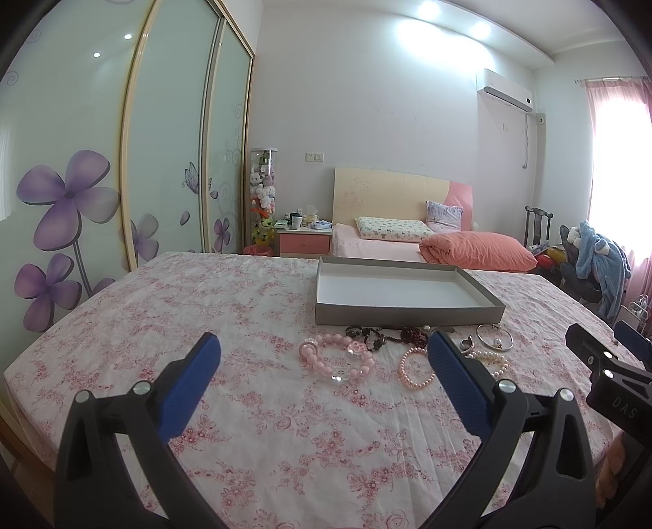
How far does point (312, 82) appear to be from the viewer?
1.97 metres

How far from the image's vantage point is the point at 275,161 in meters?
2.22

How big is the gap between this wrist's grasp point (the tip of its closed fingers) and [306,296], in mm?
307

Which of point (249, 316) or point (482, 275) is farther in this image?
point (482, 275)

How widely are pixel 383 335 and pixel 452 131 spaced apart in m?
2.68

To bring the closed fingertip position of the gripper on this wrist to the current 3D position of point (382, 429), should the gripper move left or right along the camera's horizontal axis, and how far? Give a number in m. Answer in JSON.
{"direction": "right", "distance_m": 0.053}

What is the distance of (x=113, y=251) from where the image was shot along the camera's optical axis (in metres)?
0.69

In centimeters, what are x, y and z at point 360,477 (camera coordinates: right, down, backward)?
(2.8, 16.7, -14.3)

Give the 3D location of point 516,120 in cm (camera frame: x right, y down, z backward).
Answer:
(238.3, -180.6, -201.8)

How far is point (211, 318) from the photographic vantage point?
34.3 centimetres

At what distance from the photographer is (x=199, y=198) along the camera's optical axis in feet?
4.84

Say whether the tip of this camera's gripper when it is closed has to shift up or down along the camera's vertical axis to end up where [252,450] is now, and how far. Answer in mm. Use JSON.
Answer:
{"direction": "down", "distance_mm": 120}

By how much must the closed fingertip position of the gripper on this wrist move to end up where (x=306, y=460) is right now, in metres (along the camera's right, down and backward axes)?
(-0.015, 0.124, -0.028)

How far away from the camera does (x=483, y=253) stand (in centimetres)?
123.8

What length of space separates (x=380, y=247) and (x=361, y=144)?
1.11 meters

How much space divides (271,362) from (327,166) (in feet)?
7.47

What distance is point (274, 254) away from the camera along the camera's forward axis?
7.473 feet

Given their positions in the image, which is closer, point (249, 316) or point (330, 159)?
point (249, 316)

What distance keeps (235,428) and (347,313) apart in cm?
21.5

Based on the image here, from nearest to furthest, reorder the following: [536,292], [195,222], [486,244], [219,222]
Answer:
[536,292], [486,244], [195,222], [219,222]

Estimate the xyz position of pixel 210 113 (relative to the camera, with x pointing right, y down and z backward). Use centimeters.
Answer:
(-76.5, -101.8, -131.7)

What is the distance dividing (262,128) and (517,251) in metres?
2.38

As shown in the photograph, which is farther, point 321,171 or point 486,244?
point 321,171

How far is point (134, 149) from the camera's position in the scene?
76.3 cm

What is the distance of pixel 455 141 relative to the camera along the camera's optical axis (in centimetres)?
216.7

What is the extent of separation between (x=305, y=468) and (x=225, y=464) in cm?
6.6

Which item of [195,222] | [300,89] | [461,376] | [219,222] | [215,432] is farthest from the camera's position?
[300,89]
